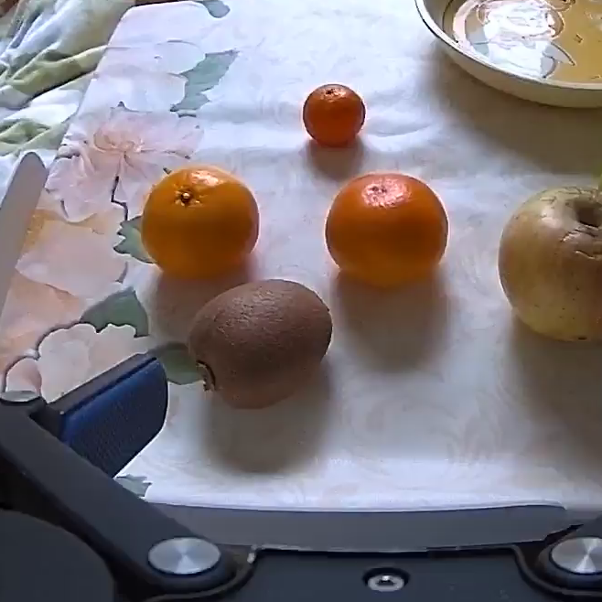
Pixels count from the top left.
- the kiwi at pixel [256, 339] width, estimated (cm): 6.1
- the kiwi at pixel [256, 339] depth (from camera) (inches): 10.6
